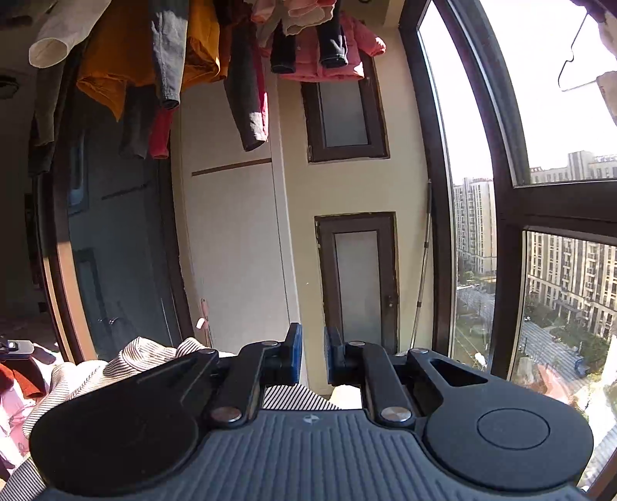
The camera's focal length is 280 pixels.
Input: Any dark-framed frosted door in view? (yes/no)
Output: Yes
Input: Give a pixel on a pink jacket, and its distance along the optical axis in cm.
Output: (310, 56), 109.2 cm
